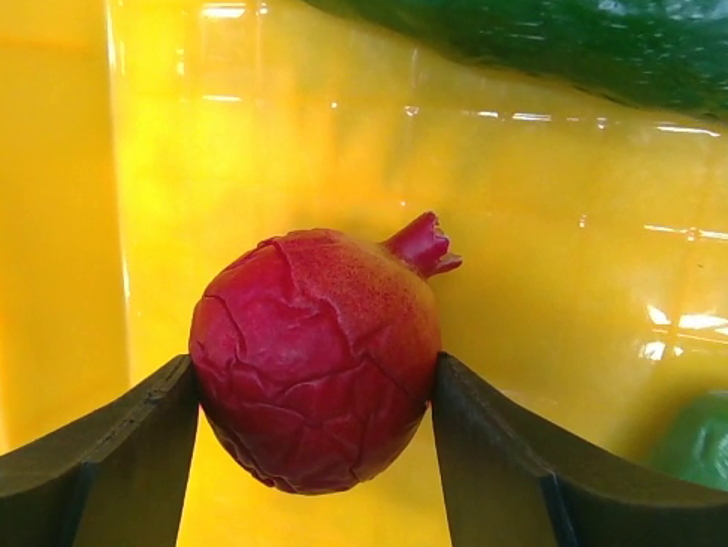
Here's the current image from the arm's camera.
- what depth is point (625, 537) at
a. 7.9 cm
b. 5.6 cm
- b.
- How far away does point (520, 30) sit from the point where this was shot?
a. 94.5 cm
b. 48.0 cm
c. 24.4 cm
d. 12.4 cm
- d.
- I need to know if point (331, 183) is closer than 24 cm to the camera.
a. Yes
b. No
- a.
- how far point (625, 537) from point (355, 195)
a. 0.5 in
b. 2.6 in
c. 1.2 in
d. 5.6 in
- d.
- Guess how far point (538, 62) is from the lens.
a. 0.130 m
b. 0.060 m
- a.
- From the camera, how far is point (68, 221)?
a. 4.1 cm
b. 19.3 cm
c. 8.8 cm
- b.
